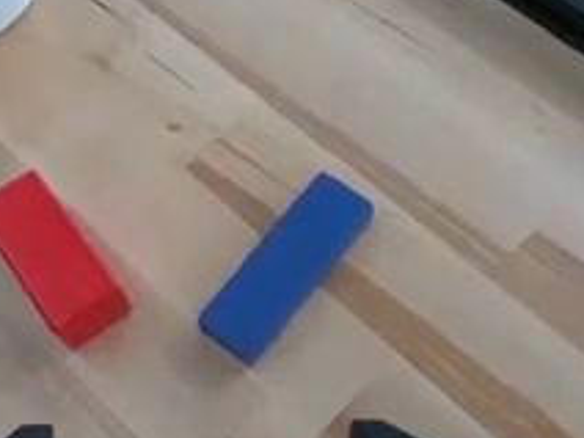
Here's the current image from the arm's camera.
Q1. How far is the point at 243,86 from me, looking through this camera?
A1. About 0.383 meters

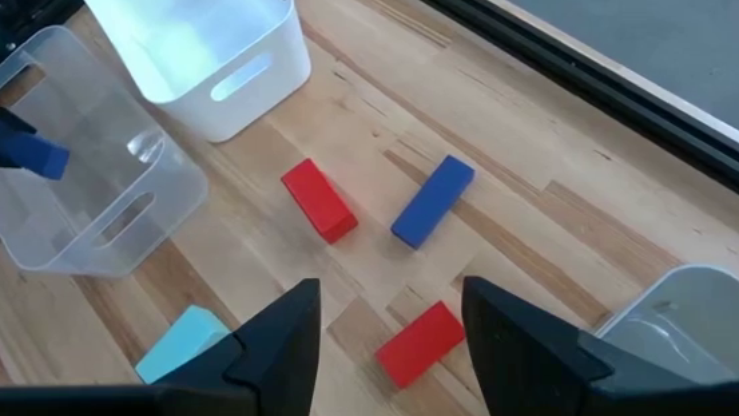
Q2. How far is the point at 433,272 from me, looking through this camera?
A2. About 0.329 meters

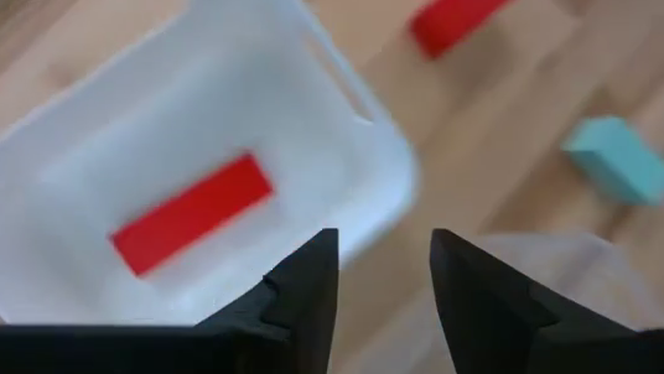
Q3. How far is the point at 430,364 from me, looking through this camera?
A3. About 0.275 meters

